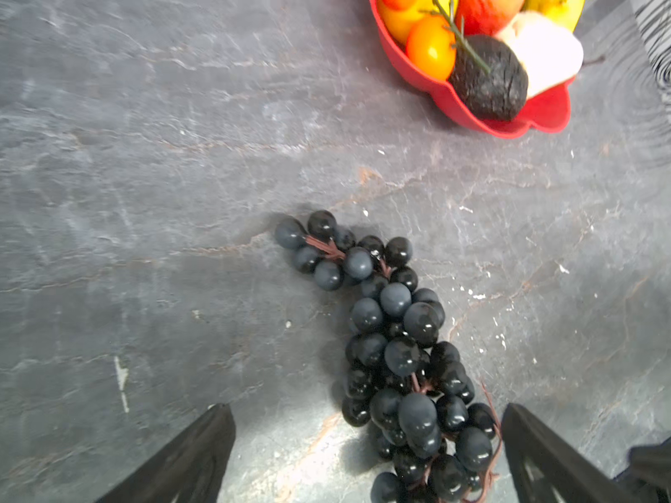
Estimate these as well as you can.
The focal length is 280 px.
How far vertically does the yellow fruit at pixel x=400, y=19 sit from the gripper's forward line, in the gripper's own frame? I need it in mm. Up by 140 mm.
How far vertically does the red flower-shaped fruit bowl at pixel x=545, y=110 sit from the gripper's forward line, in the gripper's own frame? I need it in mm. Up by 83 mm.
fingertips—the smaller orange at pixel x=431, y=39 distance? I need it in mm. 225 mm.
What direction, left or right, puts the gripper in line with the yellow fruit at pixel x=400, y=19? Right.
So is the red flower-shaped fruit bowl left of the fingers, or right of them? Right.
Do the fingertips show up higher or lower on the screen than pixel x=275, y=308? Lower.
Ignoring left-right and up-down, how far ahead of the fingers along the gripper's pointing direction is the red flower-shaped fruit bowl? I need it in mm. 237 mm.
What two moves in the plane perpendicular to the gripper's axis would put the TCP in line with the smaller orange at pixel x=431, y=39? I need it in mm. Right by 47 mm, then up by 127 mm.
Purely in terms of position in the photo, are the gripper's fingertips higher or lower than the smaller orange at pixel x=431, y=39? Lower.
